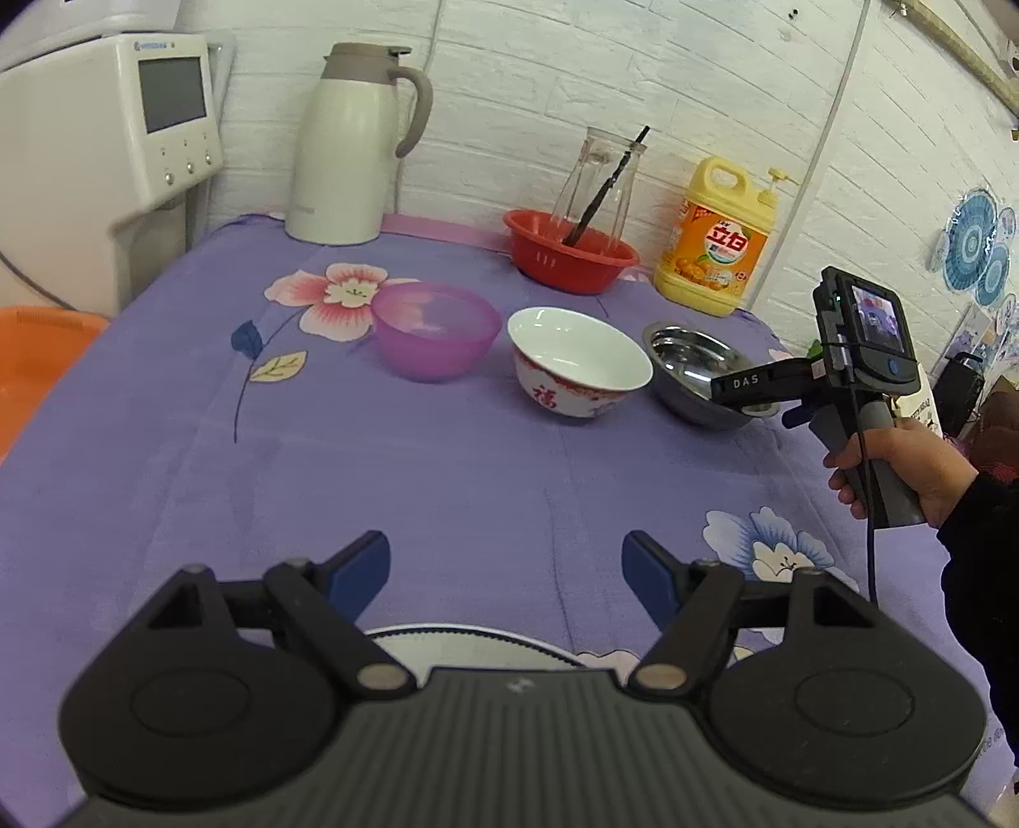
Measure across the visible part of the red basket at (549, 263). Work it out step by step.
Physical span ≈ 14.3 cm
Edges: (510, 236), (618, 274)
Span in pixels = √((618 − 510)² + (274 − 236)²) = 114 px
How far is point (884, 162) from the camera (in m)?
0.641
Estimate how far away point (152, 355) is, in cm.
27.6
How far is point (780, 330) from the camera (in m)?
0.880
